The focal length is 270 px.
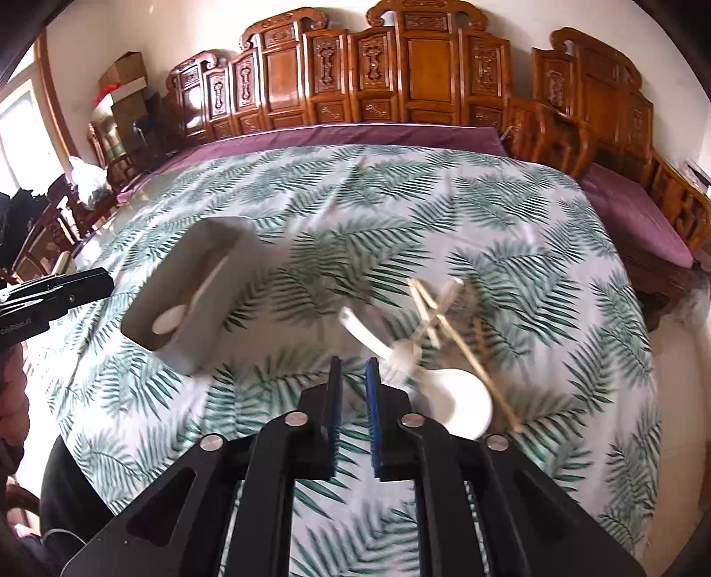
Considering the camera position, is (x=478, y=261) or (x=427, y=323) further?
(x=478, y=261)

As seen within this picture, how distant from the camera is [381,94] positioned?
0.95 m

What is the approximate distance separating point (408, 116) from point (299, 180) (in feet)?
2.72

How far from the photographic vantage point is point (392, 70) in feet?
2.82

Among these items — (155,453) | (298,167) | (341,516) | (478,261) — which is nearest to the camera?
(341,516)

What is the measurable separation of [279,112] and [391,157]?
1.02 meters

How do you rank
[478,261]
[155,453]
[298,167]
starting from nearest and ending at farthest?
1. [155,453]
2. [478,261]
3. [298,167]

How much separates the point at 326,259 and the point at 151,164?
1819 mm

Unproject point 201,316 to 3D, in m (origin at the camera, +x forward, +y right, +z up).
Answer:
(0.255, -0.159, -0.018)

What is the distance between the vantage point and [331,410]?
84mm

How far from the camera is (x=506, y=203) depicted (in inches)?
14.92

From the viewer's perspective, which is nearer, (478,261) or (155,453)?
(155,453)

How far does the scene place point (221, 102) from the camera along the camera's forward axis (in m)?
1.15

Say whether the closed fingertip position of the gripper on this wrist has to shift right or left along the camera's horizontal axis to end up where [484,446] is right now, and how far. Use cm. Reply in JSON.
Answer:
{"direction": "right", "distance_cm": 3.6}

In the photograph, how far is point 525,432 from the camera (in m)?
0.18

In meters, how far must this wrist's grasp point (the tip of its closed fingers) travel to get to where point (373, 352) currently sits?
0.12

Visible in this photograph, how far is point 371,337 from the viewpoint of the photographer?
23.9 centimetres

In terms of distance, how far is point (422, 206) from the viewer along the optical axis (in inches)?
15.23

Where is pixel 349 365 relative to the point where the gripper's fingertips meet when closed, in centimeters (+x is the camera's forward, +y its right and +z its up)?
(11.8, -0.5, -2.4)

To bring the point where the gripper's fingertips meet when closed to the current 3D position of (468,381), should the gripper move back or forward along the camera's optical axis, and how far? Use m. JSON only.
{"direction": "forward", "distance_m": 0.074}

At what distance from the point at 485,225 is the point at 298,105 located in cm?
121.0

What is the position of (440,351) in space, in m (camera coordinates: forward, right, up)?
(0.244, 0.081, -0.048)

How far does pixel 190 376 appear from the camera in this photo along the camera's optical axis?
0.25 metres

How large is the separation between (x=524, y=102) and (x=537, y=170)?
0.34m

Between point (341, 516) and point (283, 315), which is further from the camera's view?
point (283, 315)

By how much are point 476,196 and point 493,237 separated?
0.10 m

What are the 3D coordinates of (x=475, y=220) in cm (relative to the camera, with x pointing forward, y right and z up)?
(35.6, 17.5, 11.4)
